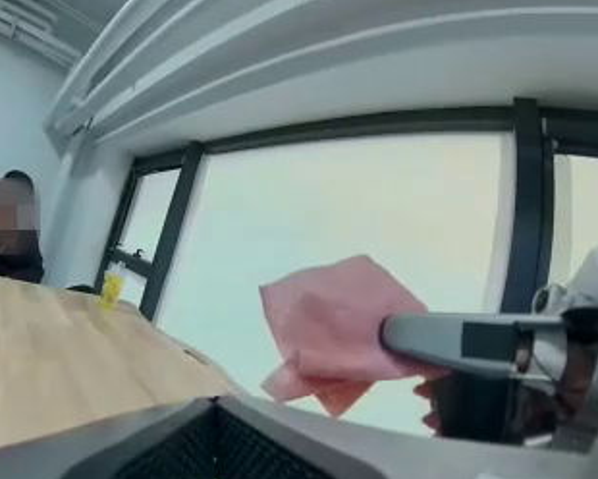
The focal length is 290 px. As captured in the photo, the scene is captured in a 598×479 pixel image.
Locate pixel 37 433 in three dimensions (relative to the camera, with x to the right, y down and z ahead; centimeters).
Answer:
(-35.0, 28.8, 25.3)

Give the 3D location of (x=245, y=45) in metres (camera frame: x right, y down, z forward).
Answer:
(-0.186, -0.859, 1.147)

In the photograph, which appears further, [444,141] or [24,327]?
[444,141]

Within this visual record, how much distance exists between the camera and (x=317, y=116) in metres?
1.246

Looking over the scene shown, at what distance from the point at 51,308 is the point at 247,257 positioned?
87.5cm

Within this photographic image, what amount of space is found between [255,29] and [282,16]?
142 millimetres

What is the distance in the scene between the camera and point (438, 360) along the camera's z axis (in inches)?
6.29

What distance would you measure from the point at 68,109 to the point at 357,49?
97.79 inches

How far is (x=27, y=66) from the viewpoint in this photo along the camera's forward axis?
1.948 metres

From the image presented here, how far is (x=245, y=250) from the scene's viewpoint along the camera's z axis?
1.383 m

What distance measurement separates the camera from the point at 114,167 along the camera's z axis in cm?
207.8

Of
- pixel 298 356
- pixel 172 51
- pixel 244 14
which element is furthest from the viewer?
pixel 172 51

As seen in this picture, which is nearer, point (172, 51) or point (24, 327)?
point (24, 327)

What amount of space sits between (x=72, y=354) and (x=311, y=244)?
0.934 m

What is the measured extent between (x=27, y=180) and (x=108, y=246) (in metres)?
1.131

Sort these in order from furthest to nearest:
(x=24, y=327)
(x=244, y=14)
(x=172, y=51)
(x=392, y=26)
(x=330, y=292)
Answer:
(x=172, y=51) → (x=244, y=14) → (x=392, y=26) → (x=24, y=327) → (x=330, y=292)

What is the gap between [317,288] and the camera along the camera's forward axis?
0.680ft

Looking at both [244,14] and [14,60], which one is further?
[14,60]

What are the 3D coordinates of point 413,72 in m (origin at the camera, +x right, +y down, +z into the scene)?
(0.380, -0.509, 0.868)

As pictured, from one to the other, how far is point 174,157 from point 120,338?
1452 millimetres

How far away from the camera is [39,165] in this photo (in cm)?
223.6

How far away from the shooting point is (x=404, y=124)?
106.7 cm

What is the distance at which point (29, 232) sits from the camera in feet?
3.582
